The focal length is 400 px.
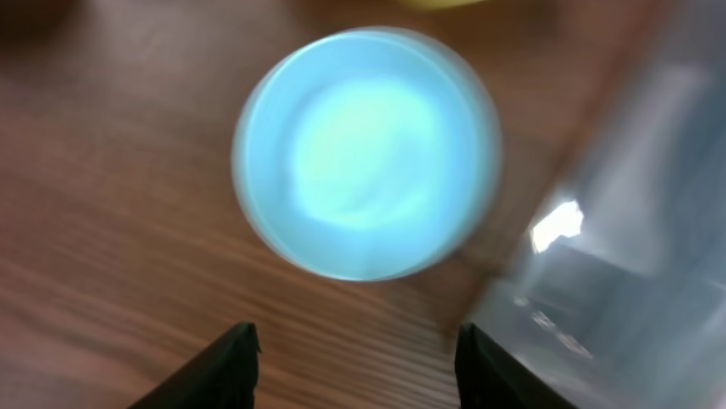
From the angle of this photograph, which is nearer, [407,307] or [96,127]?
[96,127]

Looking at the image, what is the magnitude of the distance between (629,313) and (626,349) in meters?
0.032

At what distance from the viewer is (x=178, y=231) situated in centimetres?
23.5

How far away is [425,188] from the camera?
0.236 metres

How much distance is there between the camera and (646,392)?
12.00 inches

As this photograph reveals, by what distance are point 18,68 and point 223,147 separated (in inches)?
4.32

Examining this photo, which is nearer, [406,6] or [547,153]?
[406,6]

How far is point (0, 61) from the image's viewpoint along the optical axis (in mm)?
201

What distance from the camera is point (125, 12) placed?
19.9cm

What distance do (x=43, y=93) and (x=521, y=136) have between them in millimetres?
268

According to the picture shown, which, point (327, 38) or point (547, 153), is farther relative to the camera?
point (547, 153)

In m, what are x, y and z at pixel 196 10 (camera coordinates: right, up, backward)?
(-0.087, 0.101, -0.202)

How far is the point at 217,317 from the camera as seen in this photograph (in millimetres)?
254

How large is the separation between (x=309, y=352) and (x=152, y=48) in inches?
8.16

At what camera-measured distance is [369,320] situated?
265 mm

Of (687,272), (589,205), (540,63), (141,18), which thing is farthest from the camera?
(687,272)

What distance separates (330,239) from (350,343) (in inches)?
3.57

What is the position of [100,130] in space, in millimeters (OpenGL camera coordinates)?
(-145, 41, -215)

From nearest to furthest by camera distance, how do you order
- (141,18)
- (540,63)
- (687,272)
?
(141,18)
(540,63)
(687,272)

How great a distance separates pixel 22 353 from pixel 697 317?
1.522ft

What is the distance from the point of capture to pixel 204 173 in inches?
8.93

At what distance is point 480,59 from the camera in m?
0.222

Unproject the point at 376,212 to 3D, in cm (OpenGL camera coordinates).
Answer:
(0.8, -0.5, -23.2)
